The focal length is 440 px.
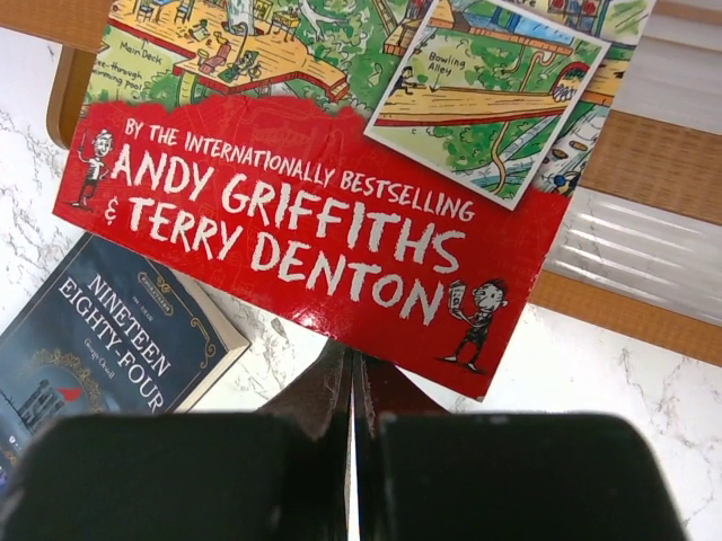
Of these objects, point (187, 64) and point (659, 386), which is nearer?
point (187, 64)

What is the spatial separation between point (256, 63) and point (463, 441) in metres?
0.104

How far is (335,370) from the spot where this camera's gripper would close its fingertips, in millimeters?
48

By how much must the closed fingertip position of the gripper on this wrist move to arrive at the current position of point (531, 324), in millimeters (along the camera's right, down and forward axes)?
(107, 11, 117)

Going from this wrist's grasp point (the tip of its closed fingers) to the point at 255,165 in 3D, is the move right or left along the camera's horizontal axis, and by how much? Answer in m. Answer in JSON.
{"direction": "left", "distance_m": 0.024}

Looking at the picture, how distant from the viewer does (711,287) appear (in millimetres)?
242

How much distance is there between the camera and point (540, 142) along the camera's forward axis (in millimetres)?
94

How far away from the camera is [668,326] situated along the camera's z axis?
0.752 feet

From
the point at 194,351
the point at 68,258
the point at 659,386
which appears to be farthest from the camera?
the point at 68,258

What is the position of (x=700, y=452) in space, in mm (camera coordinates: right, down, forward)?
(194, 103, 249)

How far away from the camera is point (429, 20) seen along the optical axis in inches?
3.87

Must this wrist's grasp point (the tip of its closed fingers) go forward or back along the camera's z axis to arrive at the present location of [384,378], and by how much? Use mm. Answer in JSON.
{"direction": "back", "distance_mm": 53}

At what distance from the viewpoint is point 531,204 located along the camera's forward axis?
94 mm

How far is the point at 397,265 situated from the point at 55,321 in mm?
324

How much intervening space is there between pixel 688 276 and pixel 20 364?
0.454m

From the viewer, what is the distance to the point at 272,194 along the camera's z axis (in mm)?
108

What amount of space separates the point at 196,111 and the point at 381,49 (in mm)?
49

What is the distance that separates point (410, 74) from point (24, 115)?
14.93 inches

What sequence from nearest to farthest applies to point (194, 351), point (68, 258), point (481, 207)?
point (481, 207) < point (194, 351) < point (68, 258)

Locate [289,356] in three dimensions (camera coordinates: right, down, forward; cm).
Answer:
(-4.8, 5.9, 30.3)

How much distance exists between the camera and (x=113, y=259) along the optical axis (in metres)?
0.312

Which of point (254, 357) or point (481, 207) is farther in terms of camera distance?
point (254, 357)

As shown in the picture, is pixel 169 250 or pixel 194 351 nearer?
pixel 169 250

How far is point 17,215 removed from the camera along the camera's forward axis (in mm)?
352

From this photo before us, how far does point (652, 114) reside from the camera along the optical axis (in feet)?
0.798

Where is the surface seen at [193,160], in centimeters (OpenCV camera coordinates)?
(-4.2, -2.8, 11.2)

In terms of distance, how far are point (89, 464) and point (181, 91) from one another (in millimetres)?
105
